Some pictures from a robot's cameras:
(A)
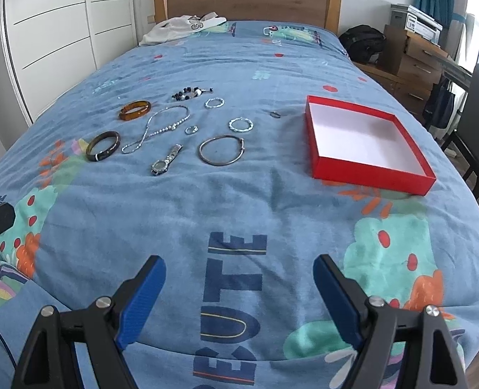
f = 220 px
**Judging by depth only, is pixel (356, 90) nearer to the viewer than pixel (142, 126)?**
Nope

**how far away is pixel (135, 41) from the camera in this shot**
1562 millimeters

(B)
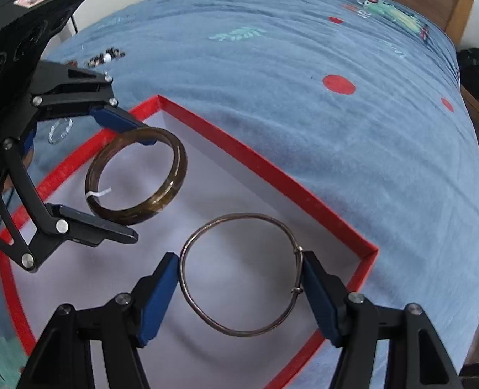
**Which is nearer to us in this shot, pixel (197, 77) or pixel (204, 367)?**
Pixel (204, 367)

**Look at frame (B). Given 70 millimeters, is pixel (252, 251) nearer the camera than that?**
Nope

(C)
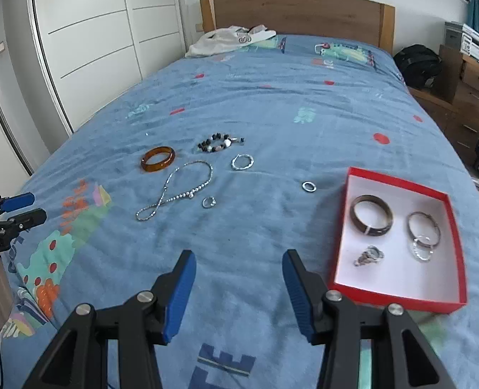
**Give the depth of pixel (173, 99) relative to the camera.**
658 millimeters

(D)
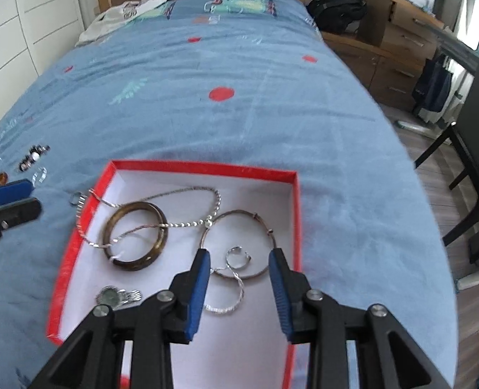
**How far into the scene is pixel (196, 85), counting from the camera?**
364 millimeters

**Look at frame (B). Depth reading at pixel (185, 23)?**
339 millimeters

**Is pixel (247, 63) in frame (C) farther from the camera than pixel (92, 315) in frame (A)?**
Yep

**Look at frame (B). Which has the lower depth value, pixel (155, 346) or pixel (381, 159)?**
Pixel (155, 346)

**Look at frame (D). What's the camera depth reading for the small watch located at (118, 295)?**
153 millimeters

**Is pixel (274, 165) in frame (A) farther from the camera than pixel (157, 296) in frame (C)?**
Yep

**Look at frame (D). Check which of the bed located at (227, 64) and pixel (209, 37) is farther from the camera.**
Pixel (209, 37)

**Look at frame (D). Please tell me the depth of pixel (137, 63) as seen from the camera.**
456 millimeters

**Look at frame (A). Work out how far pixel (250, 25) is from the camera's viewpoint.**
1157 millimeters

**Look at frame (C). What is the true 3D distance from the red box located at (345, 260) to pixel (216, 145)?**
322 millimeters

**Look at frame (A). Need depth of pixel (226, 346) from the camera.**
167 millimeters

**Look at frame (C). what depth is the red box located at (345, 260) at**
248 millimeters

